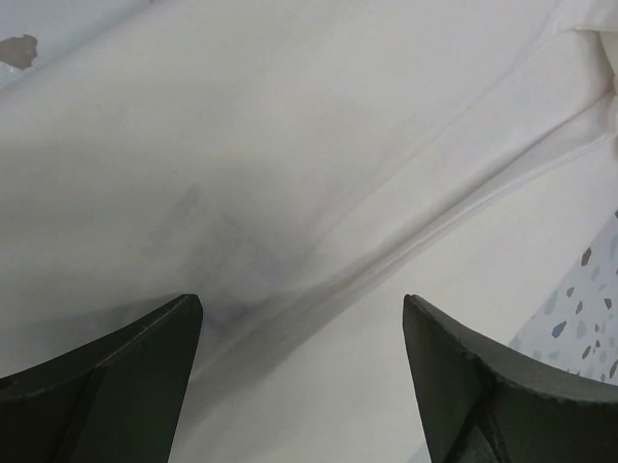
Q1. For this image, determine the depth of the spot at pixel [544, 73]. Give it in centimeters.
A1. Around 23.8 centimeters

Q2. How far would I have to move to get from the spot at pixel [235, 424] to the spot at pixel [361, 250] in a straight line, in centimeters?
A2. Around 9.4 centimeters

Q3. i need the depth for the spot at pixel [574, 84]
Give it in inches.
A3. Around 10.1 inches

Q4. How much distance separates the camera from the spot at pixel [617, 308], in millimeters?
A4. Around 348 millimeters

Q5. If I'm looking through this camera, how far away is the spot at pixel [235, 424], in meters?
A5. Around 0.171 meters

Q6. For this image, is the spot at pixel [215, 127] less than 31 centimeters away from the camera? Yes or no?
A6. Yes

